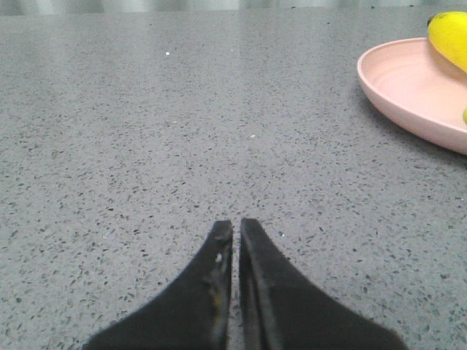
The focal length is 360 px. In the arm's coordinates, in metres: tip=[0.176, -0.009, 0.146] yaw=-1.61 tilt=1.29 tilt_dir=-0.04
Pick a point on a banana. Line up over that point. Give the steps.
Banana: at (449, 37)
Going straight down, the gripper lands at: (228, 331)
Error right in the image ≈ 0.188 m
Error up in the image ≈ 0.242 m
Image right, in the arm's axes = (cos(yaw), sin(yaw)) = (cos(-1.61), sin(-1.61)) = (-0.039, -0.999)
Image up, in the arm's axes = (-sin(yaw), cos(yaw)) = (0.999, -0.039)
Move = error right × image right + error up × image up = 0.188 × (-0.039, -0.999) + 0.242 × (0.999, -0.039) = (0.234, -0.197) m
Goal = tip + move = (0.176, -0.009) + (0.234, -0.197) = (0.410, -0.206) m
Distance to move = √(0.234² + (-0.197)²) = 0.306 m
Lined up to begin with (within 0.02 m)? 0.306 ≥ 0.02, so no
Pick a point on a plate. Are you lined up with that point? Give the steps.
Plate: at (408, 87)
Going straight down, the gripper lands at: (228, 331)
Error right in the image ≈ 0.157 m
Error up in the image ≈ 0.220 m
Image right, in the arm's axes = (cos(yaw), sin(yaw)) = (cos(-1.61), sin(-1.61)) = (-0.039, -0.999)
Image up, in the arm's axes = (-sin(yaw), cos(yaw)) = (0.999, -0.039)
Move = error right × image right + error up × image up = 0.157 × (-0.039, -0.999) + 0.220 × (0.999, -0.039) = (0.214, -0.165) m
Goal = tip + move = (0.176, -0.009) + (0.214, -0.165) = (0.390, -0.174) m
Distance to move = √(0.214² + (-0.165)²) = 0.270 m
Lined up (within 0.02 m)? 0.270 ≥ 0.02, so no
